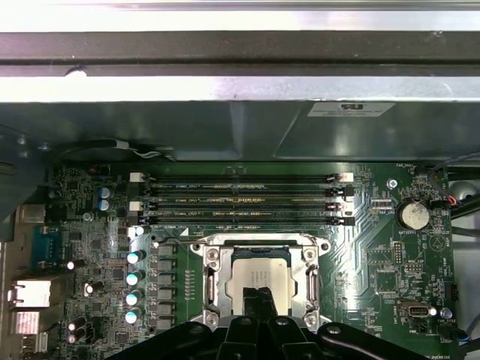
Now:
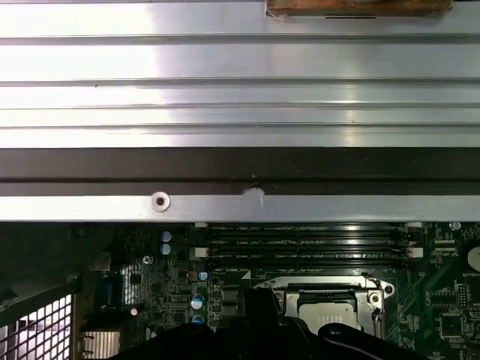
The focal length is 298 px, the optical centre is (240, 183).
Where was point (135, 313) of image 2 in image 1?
[72, 266]
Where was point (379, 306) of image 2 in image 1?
[314, 262]
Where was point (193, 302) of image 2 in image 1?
[128, 256]
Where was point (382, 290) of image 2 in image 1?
[317, 247]
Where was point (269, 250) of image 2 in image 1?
[207, 208]
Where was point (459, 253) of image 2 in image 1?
[395, 211]
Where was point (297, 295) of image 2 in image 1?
[231, 250]
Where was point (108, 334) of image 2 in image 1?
[39, 283]
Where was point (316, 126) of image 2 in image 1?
hidden
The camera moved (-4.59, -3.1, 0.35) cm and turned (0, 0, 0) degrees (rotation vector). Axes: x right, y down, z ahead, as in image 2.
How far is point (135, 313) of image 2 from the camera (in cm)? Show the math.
In image 1: (72, 266)
Lens distortion: small
Without the rotation = (72, 266) rotated by (0, 0, 0) degrees = (72, 266)
Shift in x = 72 - 135 = -63 px
Pixels from centre = 72 - 240 = -168 px
Depth = (focal length × move right - pixels from centre × move ahead) / shift = (298 × (-4.59) - (-168) × 0.35) / (-63) = (-1367.82 - (-58.8)) / (-63) = -1309.02 / (-63) = 20.8 cm
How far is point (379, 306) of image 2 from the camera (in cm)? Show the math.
In image 1: (314, 262)
Lens distortion: small
Without the rotation = (314, 262) rotated by (0, 0, 0) degrees = (314, 262)
Shift in x = 314 - 379 = -65 px
Pixels from centre = 314 - 240 = 74 px
Depth = (focal length × move right - pixels from centre × move ahead) / shift = (298 × (-4.59) - 74 × 0.35) / (-65) = (-1367.82 - 25.9) / (-65) = -1393.72 / (-65) = 21.4 cm
